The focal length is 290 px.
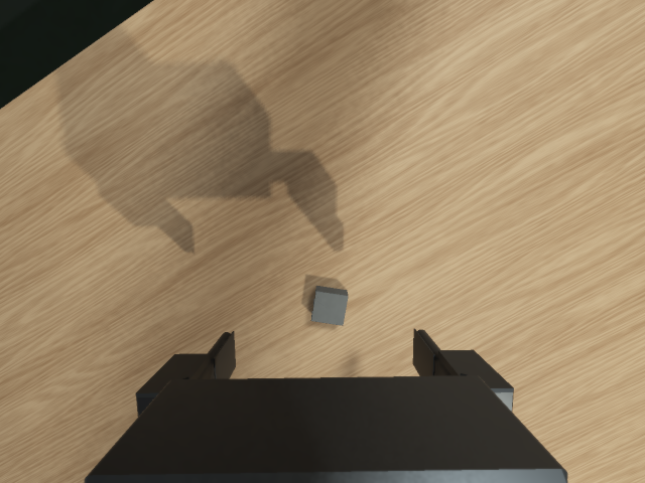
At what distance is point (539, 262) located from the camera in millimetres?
233

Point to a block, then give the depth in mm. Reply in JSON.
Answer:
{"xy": [330, 305], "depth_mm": 224}

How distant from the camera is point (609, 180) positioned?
223mm

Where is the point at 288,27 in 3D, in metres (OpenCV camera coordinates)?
(-0.024, -0.153, 0.207)

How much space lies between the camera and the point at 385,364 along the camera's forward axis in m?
0.248

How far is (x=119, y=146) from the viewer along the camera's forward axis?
0.220 metres

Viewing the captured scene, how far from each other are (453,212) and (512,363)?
0.142 metres

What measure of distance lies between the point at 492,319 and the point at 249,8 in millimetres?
302

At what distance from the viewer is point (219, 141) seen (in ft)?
0.720

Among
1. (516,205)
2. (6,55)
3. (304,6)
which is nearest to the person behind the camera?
(304,6)

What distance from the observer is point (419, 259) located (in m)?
0.233

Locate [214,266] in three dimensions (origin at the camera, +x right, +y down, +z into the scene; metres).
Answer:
(-0.088, 0.020, 0.235)

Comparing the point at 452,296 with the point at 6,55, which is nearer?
the point at 452,296

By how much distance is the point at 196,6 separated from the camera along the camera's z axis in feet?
0.672

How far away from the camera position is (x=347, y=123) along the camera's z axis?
21.7 centimetres

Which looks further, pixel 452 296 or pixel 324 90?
pixel 452 296

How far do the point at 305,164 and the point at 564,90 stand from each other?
0.198 metres

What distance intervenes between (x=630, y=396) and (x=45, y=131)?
52.5 cm
